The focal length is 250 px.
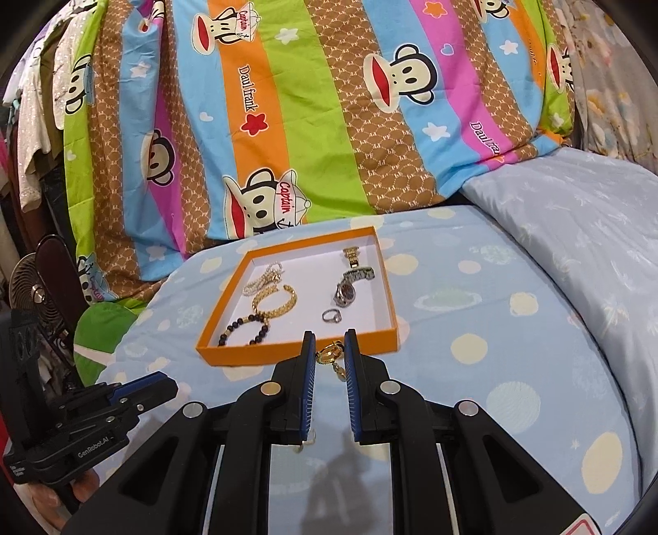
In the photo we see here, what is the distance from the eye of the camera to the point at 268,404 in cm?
7.1

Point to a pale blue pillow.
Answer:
(576, 231)

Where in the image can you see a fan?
(35,292)

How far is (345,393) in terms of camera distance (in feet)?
0.651

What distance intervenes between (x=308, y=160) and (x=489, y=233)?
1.313 feet

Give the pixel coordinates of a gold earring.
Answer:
(329, 353)

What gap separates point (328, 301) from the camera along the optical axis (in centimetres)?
30.2

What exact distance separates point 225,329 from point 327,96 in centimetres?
55.8

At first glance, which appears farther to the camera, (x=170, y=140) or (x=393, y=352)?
(x=170, y=140)

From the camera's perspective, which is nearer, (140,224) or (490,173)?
(490,173)

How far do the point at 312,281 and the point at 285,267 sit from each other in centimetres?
6.8

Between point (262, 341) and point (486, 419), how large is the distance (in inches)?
9.79

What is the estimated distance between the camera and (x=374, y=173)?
51.8 cm

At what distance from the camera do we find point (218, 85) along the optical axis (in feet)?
1.589

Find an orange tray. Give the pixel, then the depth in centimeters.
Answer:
[230, 352], 23.3 centimeters

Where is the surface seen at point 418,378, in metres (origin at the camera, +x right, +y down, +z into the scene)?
(0.073, 0.084, 0.191)

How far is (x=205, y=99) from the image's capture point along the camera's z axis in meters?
0.488

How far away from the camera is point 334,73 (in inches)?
19.17

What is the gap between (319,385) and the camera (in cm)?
21.1

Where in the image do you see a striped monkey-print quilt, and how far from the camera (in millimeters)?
(329,103), 509 millimeters

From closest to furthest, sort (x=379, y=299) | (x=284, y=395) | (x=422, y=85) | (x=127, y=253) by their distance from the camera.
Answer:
(x=284, y=395)
(x=379, y=299)
(x=422, y=85)
(x=127, y=253)

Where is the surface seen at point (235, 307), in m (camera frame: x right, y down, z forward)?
(-0.131, 0.042, 0.332)
